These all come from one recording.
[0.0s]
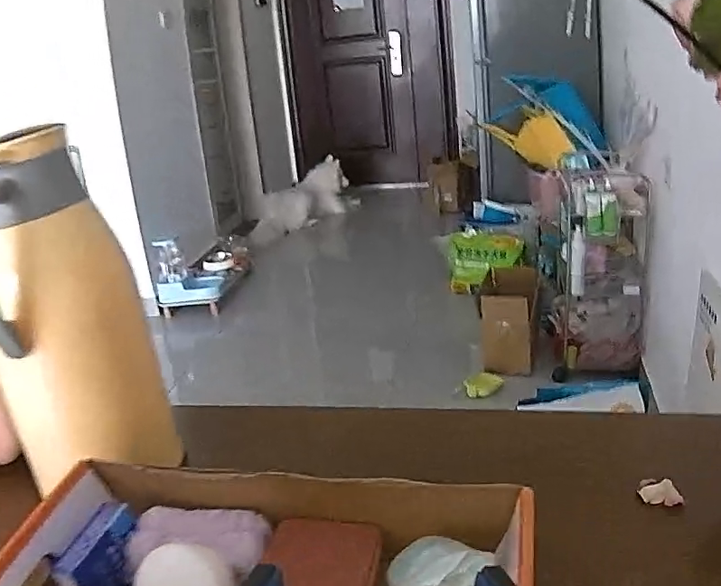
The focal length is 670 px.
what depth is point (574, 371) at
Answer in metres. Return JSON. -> {"value_m": 2.09}
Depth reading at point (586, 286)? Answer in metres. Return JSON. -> {"value_m": 2.01}
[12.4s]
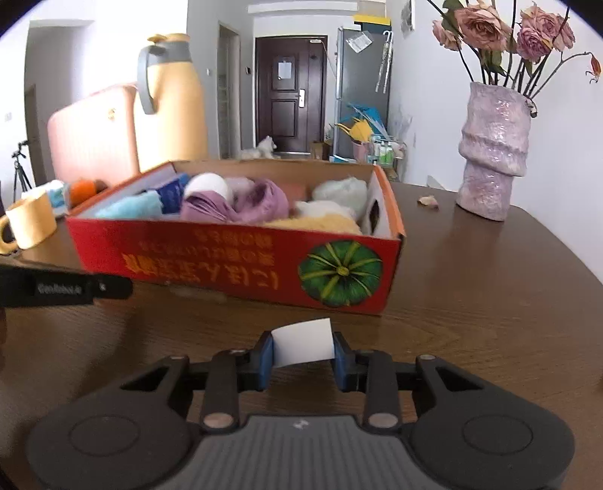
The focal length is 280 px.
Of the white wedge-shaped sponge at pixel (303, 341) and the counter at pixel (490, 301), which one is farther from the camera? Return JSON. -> {"value": "counter"}
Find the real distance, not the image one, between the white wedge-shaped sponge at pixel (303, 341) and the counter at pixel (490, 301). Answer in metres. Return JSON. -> {"value_m": 0.21}
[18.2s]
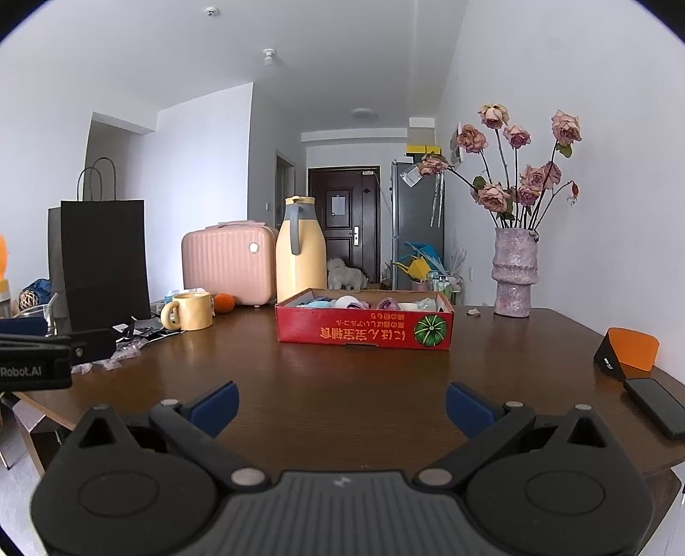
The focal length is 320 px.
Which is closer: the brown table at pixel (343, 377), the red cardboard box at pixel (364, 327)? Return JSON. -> {"value": "brown table"}
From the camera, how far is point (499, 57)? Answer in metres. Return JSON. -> {"value_m": 1.03}
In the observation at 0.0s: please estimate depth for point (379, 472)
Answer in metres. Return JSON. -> {"value_m": 0.54}
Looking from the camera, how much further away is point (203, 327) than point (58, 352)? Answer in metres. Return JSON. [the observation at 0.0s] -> {"value_m": 2.44}
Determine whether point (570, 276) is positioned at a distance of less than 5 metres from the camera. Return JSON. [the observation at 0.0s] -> {"value": true}
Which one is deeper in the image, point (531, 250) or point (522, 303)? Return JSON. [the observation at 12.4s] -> {"value": "point (531, 250)"}
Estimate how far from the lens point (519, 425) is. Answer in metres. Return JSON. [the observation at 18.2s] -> {"value_m": 0.07}
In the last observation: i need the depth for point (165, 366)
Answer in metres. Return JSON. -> {"value_m": 0.47}
